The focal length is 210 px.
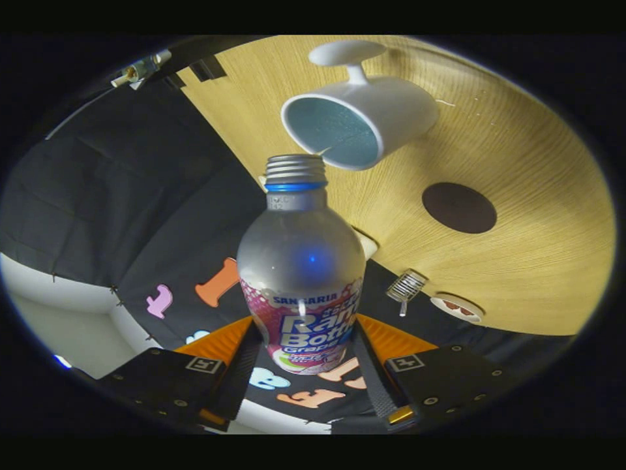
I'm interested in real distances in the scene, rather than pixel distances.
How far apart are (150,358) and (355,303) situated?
0.109m

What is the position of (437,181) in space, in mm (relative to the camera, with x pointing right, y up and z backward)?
(113, 56, -165)

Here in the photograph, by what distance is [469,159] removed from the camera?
0.385 feet

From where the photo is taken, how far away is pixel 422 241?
0.276 meters

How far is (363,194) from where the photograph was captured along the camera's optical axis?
0.278 metres

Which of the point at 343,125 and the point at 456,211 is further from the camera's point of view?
the point at 456,211

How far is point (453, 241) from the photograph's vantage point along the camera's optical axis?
220mm

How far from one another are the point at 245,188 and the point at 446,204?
0.617 meters

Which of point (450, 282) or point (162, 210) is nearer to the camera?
point (450, 282)

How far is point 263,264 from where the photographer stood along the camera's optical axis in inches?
3.41

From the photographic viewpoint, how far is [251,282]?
91 mm

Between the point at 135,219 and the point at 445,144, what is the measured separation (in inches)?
32.26

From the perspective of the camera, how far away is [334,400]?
599 mm

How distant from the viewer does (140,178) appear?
1.608 feet

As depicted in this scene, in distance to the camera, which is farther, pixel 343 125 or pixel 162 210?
pixel 162 210

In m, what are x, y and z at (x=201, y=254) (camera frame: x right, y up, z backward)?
(-0.380, -0.075, -0.654)

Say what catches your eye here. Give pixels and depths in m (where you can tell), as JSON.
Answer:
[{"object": "white cup", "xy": [359, 120]}, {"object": "silver bottle", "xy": [300, 260], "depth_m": 0.085}, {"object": "wooden table", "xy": [529, 260]}, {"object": "dark round coaster", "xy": [458, 207], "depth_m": 0.170}]

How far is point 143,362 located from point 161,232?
76.5 centimetres
